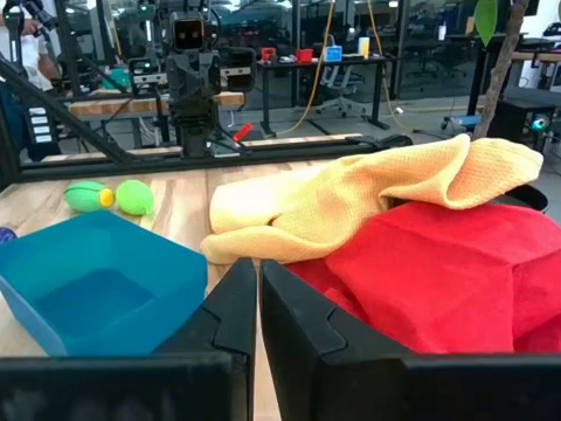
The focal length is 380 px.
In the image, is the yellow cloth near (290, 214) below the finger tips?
No.
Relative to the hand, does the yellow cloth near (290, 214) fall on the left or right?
Right!
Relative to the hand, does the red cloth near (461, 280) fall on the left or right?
Right!
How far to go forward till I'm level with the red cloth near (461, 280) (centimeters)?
Close to 11.4 cm.
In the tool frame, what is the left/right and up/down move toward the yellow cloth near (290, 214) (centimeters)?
Go 5.6 cm right and 9.2 cm down.
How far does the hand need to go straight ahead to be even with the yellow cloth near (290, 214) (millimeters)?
285 mm along the approach axis.
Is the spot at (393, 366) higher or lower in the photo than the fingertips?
The spot at (393, 366) is lower in the photo.
